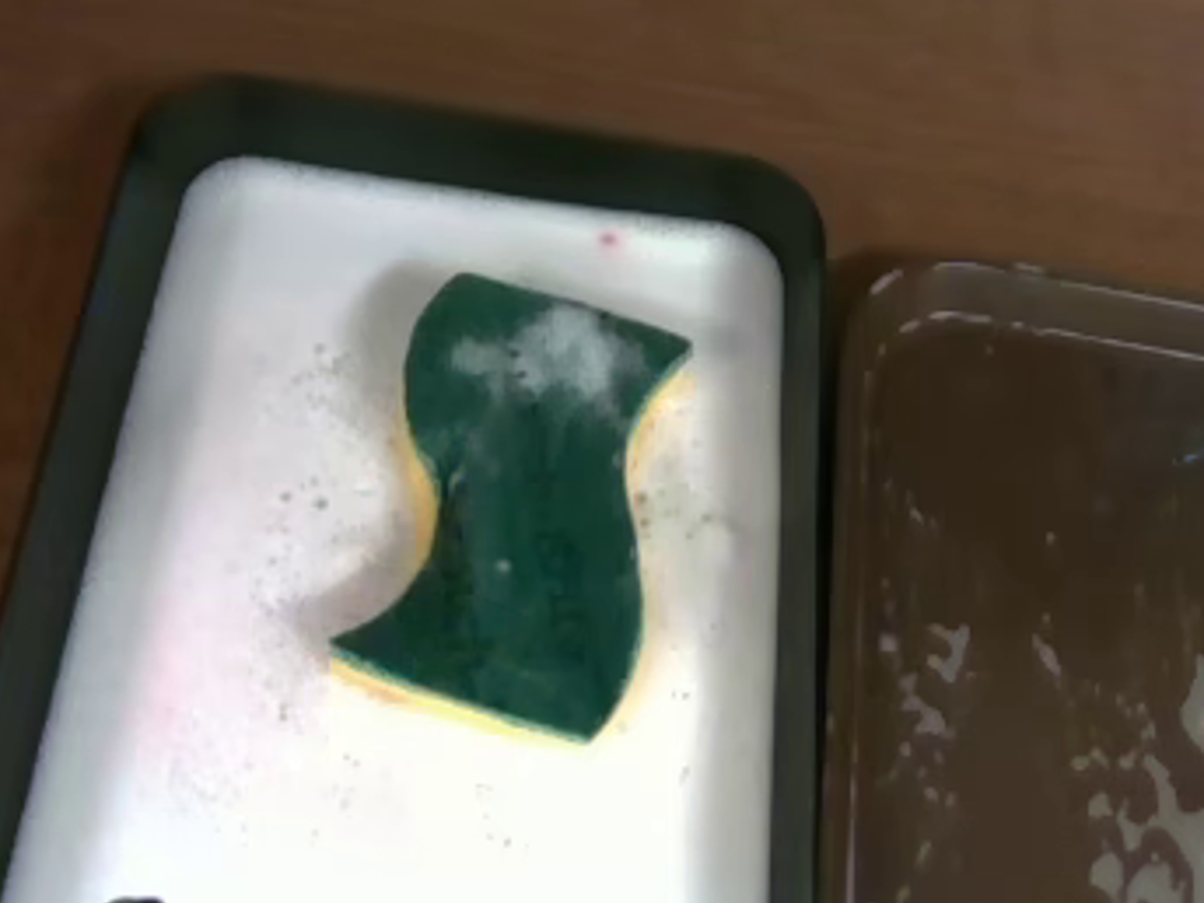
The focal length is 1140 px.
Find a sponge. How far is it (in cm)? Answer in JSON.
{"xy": [509, 638], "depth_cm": 27.7}
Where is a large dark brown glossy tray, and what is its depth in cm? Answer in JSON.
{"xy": [1083, 425], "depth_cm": 37.2}
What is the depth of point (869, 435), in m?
0.354
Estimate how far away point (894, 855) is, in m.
0.309
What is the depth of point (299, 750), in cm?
28.1
